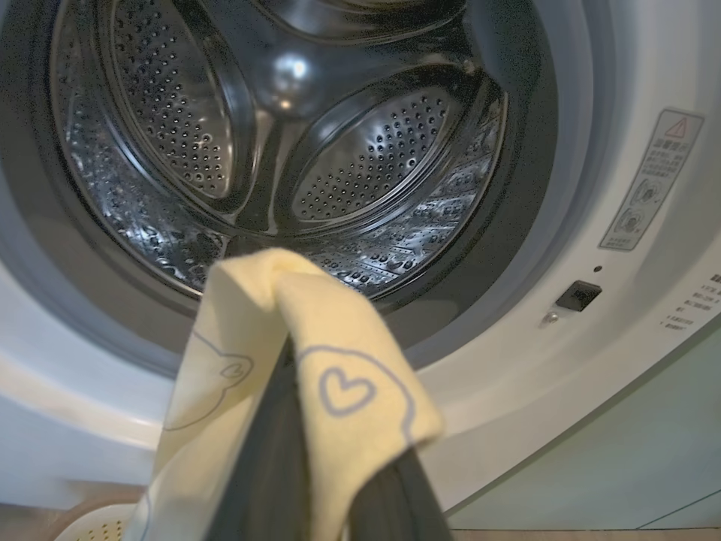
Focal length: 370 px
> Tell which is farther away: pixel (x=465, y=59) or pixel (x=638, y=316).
Pixel (x=465, y=59)
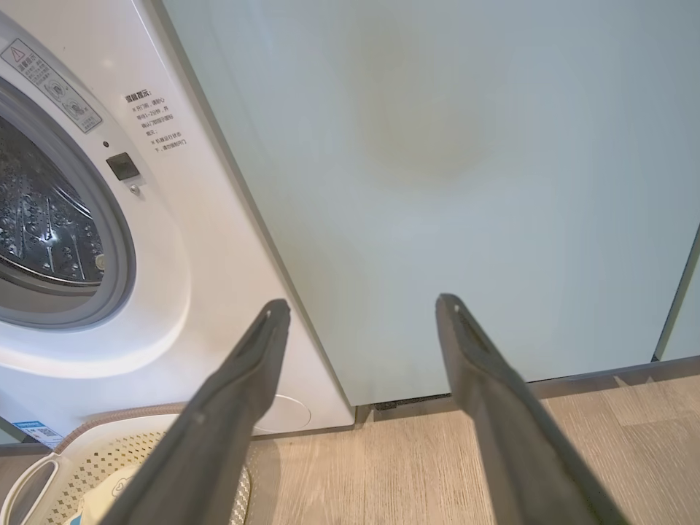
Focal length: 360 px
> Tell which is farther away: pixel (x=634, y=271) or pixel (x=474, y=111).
Pixel (x=634, y=271)
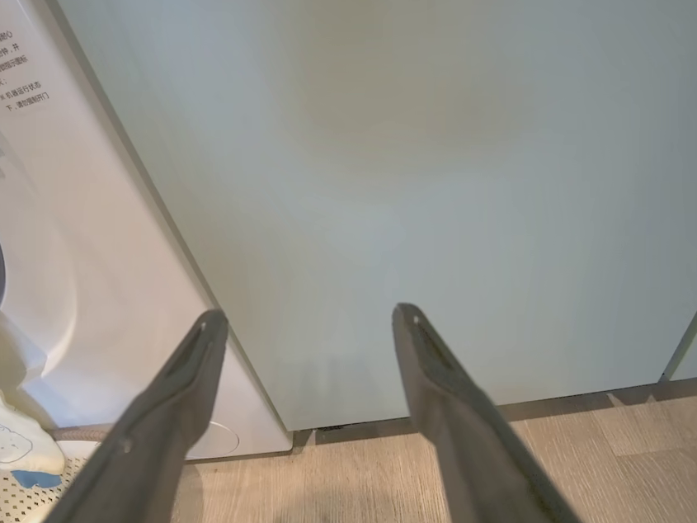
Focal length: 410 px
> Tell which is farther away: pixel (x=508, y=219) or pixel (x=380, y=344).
Pixel (x=380, y=344)
